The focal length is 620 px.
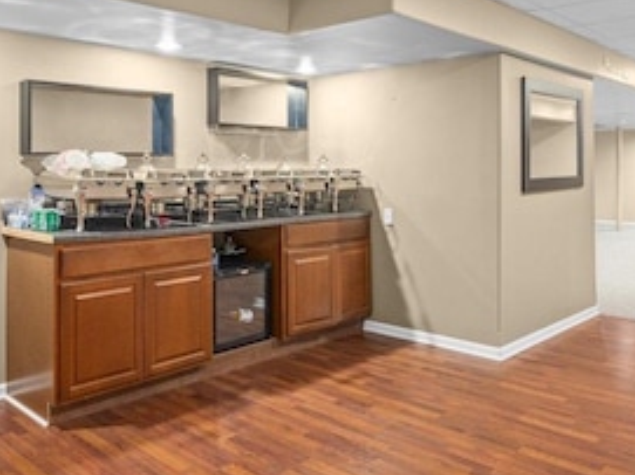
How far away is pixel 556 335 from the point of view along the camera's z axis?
5.09 metres

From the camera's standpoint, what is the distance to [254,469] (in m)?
2.88

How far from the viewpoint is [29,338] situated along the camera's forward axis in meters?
3.50

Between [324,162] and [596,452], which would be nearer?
[596,452]

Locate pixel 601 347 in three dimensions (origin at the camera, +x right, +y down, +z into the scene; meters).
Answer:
(2.13, 0.80, 4.79)

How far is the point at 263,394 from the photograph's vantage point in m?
3.83

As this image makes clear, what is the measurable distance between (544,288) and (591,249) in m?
1.09

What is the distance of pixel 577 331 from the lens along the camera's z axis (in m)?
5.26

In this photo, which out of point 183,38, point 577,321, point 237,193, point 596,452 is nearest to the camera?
point 596,452

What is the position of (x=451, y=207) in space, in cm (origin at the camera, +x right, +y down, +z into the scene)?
(100, -25, 463)

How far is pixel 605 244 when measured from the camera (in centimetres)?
1060

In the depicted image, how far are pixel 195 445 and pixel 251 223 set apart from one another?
152cm

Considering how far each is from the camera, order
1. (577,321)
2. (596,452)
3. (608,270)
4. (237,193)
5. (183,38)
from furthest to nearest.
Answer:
1. (608,270)
2. (577,321)
3. (237,193)
4. (183,38)
5. (596,452)

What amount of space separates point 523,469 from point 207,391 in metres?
1.87

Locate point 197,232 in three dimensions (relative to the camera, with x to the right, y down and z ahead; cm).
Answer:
(-75, -5, 385)

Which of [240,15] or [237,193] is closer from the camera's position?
[240,15]

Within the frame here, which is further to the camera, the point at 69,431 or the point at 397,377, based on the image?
the point at 397,377

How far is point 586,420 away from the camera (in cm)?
344

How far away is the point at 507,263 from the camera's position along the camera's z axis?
14.7 ft

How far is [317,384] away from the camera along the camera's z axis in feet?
13.1

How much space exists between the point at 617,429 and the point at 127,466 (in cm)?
243

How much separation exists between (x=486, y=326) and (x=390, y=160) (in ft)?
4.85

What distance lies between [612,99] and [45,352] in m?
6.89
